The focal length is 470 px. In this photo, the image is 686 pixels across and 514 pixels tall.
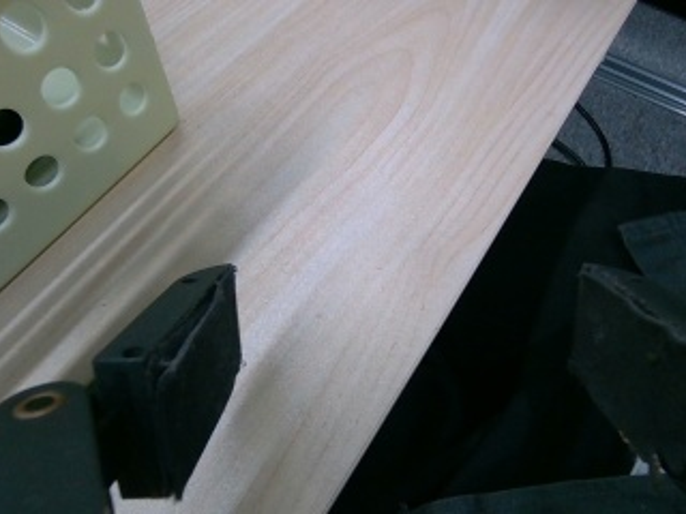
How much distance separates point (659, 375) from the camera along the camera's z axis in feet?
0.218

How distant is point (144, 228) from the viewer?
13.6 cm

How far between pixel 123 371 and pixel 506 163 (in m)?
0.128

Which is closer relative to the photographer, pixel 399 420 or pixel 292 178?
pixel 292 178

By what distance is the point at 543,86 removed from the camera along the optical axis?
0.166 m

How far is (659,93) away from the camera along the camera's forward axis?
3.581ft

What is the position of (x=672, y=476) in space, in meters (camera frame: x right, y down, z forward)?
(0.047, 0.031, 0.063)

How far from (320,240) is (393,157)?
38 millimetres

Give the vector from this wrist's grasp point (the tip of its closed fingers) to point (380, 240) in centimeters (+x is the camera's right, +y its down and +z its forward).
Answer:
(-0.5, -1.2, 2.3)

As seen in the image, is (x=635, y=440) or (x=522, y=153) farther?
(x=522, y=153)

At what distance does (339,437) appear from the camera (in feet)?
0.365

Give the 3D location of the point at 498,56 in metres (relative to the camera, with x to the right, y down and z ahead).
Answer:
(0.059, -0.076, 0.172)

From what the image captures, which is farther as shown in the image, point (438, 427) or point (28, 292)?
point (438, 427)

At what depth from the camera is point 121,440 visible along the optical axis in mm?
65

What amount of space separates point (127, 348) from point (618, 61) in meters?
1.392

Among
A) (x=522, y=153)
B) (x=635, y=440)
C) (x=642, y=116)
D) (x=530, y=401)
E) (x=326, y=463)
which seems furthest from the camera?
(x=642, y=116)

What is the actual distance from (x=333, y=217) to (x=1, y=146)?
0.264 feet

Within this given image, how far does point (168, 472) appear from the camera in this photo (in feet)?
0.218

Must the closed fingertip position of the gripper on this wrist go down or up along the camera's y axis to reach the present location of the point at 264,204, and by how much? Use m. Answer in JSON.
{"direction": "up", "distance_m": 0.023}

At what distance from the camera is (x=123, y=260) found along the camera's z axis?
132 millimetres

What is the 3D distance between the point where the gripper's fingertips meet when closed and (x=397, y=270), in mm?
19

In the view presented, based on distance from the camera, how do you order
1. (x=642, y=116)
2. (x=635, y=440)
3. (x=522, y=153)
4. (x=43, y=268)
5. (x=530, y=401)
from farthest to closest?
1. (x=642, y=116)
2. (x=530, y=401)
3. (x=522, y=153)
4. (x=43, y=268)
5. (x=635, y=440)

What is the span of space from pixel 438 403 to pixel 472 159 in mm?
130

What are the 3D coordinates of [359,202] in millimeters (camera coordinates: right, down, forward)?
(5, -17, 142)

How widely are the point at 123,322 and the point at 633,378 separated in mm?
116

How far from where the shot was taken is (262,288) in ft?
0.422

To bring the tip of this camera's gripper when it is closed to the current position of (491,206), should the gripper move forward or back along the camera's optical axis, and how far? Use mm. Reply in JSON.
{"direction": "forward", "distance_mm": 29}
